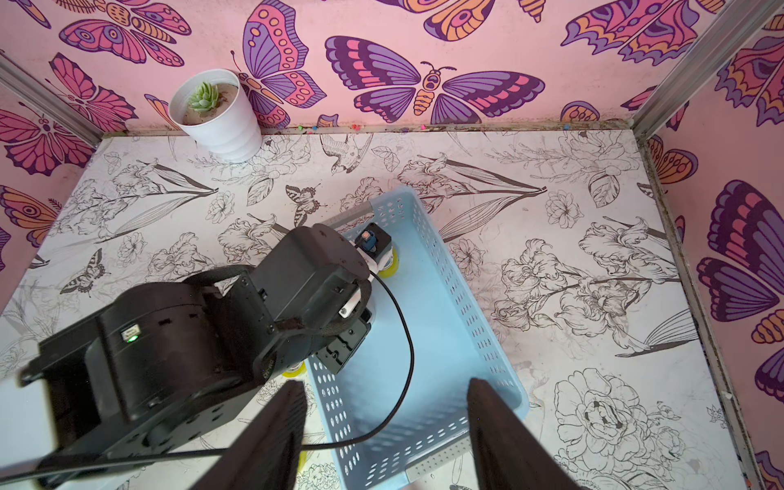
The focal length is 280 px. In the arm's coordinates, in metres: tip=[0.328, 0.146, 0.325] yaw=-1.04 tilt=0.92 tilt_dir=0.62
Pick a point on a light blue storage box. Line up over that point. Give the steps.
Light blue storage box: pixel (458, 353)
Where the gripper would land: (413, 387)
Offset right in the picture: about 0.065 m
Offset up in the picture: about 0.041 m
Picture right, in the arm's axes = (cos(yaw), sin(yaw)) = (cos(-1.04), sin(-1.04)) = (0.506, -0.862)
Picture up, in the arm's axes = (-sin(yaw), cos(yaw)) = (0.862, 0.506)
Move = offset right * picture right + offset up * picture up = 0.065 * (0.506, -0.862) + 0.041 * (0.862, 0.506) = (0.068, -0.035) m
Goal = tip + move = (0.328, 0.146) + (0.068, -0.035) = (0.396, 0.111) m
Length of the move = sqrt(0.068^2 + (-0.035)^2) = 0.076 m
Lined up to begin with (within 0.02 m)? 0.076 >= 0.02, so no
